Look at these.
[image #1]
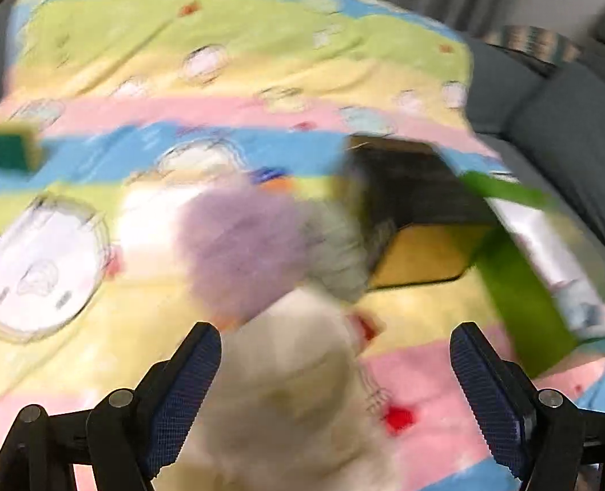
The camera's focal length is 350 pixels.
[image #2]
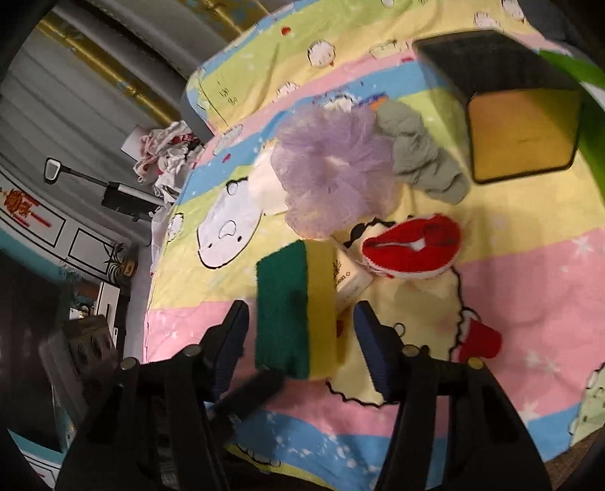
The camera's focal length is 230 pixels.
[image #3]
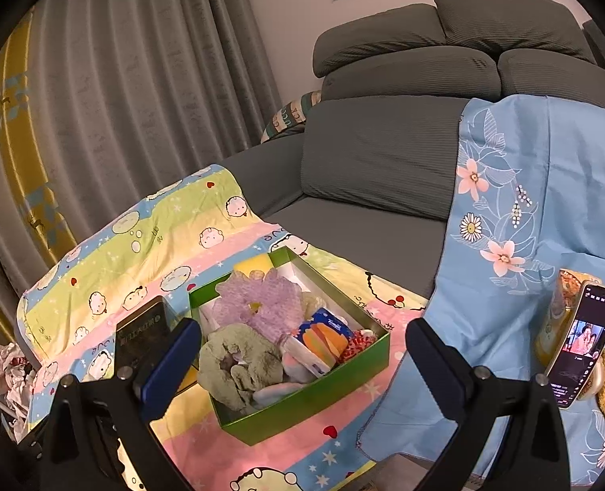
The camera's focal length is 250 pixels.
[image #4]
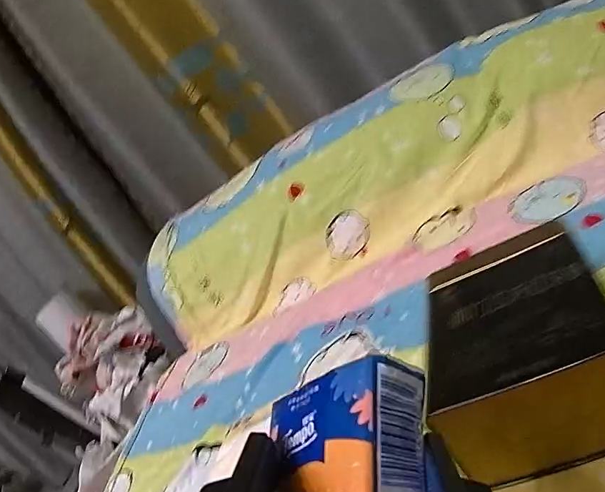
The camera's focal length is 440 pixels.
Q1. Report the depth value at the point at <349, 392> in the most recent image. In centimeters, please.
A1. 10.1 centimeters

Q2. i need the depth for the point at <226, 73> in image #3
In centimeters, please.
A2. 105.2 centimeters

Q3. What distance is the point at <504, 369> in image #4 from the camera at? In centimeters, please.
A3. 20.5 centimeters

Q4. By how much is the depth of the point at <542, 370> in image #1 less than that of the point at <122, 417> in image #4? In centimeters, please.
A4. 54.9 centimeters

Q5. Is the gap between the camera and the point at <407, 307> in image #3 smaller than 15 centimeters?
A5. no

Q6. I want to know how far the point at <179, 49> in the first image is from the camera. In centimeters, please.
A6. 51.4 centimeters

